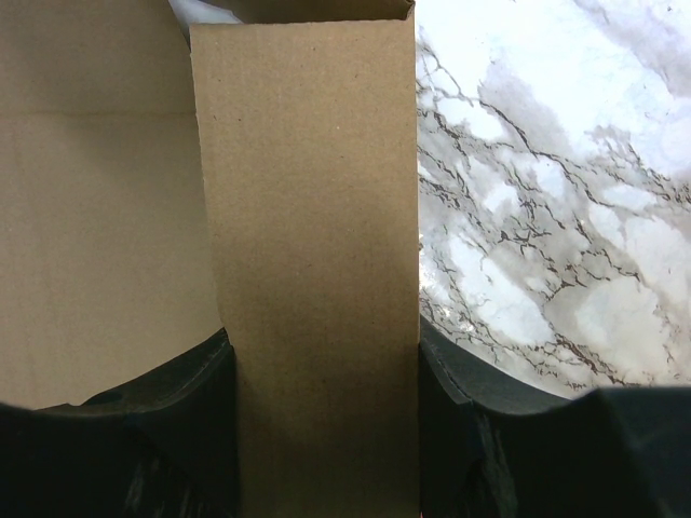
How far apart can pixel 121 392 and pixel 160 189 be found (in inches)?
4.61

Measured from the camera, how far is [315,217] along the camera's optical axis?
9.9cm

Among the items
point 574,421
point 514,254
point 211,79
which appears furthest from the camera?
point 514,254

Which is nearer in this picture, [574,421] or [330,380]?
[574,421]

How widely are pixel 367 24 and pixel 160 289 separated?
0.139 metres

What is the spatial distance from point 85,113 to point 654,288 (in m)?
0.278

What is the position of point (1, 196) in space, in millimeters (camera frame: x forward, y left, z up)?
(170, 140, 26)

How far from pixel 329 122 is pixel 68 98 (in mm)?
131

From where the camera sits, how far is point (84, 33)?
0.162m

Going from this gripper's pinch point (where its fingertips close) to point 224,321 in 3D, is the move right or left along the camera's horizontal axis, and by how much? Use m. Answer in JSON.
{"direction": "left", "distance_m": 0.024}

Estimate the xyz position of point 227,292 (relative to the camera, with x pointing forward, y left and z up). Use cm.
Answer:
(10.2, 2.9, -0.8)

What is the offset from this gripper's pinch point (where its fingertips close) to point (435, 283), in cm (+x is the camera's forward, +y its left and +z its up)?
(5.2, -4.7, 0.9)

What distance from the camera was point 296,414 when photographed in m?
0.107

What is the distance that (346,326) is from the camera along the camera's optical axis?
104 mm

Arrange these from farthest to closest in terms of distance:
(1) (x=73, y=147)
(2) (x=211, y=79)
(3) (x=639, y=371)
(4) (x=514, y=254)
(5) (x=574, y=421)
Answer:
(3) (x=639, y=371)
(4) (x=514, y=254)
(1) (x=73, y=147)
(2) (x=211, y=79)
(5) (x=574, y=421)

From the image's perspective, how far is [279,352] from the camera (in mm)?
104

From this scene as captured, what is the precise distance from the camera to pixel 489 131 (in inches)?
7.59

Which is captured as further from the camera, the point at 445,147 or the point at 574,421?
the point at 445,147

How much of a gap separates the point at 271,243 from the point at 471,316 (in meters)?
0.136

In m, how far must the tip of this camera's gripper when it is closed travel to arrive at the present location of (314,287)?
0.049

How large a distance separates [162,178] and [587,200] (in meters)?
0.196

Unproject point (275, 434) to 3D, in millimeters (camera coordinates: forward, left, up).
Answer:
(108, 19, -44)

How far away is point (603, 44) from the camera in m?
0.193

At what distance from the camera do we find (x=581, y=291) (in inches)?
8.34

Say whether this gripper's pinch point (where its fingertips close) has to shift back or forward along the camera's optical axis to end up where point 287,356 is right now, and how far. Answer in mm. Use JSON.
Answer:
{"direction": "back", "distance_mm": 44}

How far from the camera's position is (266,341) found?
0.341 ft

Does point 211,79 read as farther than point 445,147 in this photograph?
No
